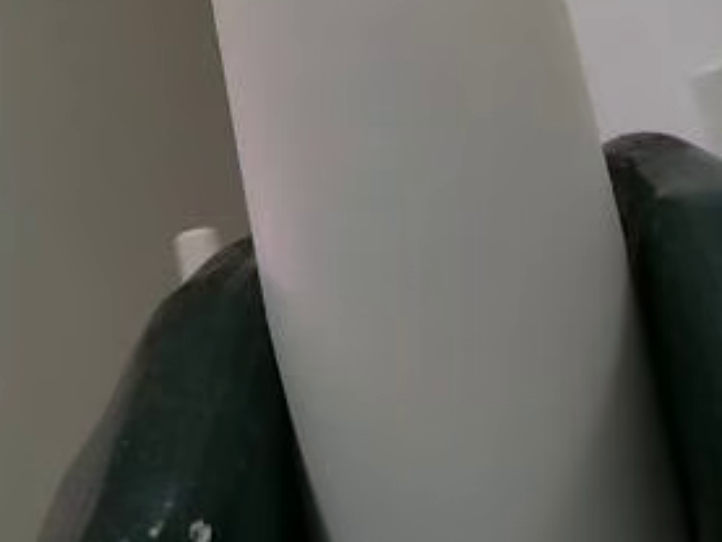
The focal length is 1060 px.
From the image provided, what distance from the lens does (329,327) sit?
0.233ft

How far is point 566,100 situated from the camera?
73 millimetres

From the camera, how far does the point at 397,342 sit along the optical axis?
0.069 m

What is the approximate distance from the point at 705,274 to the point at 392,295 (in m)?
0.020

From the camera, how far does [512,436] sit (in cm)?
6.8

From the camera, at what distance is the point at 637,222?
0.074m

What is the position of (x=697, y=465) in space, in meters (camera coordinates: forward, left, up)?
(0.063, -0.020, -0.011)

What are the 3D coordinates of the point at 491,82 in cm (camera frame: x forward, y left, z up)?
(6.9, -0.9, 1.3)

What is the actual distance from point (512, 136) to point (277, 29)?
0.019 m

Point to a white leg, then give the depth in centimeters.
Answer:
(371, 66), 6.9 centimeters

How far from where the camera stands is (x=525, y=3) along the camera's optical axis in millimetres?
72

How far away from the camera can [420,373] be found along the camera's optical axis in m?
0.068

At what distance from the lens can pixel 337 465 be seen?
0.234 feet
